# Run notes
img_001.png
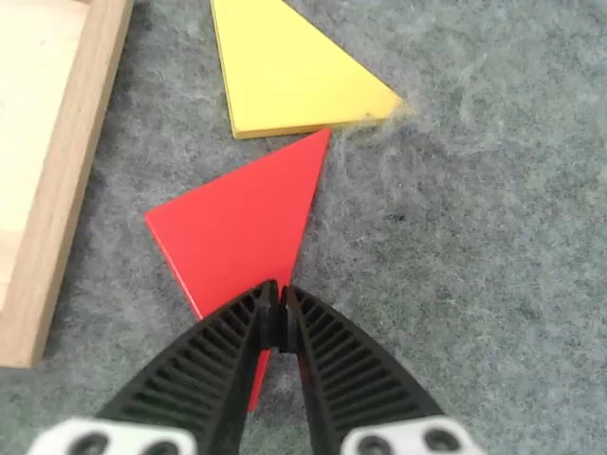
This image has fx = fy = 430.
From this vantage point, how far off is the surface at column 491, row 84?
The camera is 17.5 cm from the surface at column 491, row 84.
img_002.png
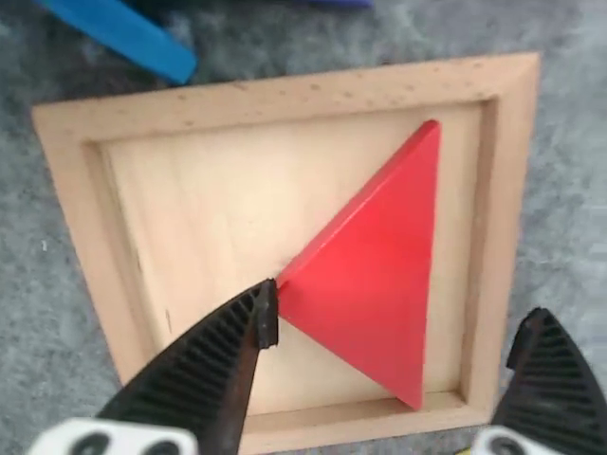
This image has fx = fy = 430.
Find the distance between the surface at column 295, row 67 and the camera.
Around 10.8 cm.
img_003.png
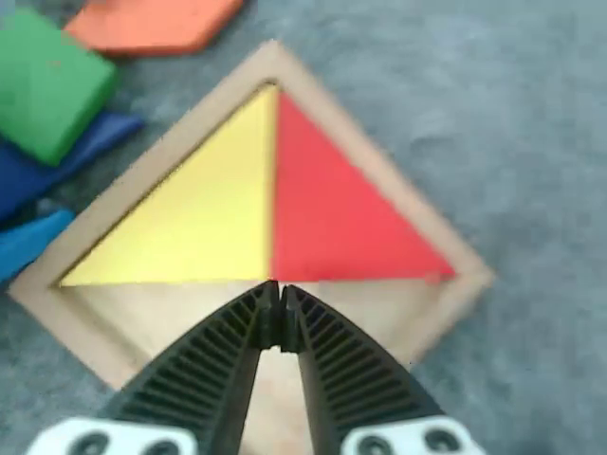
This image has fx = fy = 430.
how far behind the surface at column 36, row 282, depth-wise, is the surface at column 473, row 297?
About 2.1 cm further away.
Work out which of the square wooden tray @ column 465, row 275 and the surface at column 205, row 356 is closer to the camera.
It looks like the surface at column 205, row 356 is nearer.
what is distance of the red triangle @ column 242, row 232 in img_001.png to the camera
That's 13.6 cm.
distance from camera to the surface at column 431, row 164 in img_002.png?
Around 11.1 cm.
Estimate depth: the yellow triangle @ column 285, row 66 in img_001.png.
Maybe 15.1 cm.
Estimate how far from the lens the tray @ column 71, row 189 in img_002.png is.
Roughly 10.8 cm.
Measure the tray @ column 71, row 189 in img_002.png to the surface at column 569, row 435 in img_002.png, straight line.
It's about 11.9 cm.
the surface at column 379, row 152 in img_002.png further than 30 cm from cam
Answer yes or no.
No.
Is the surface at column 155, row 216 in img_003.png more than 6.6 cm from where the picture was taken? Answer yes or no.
Yes.
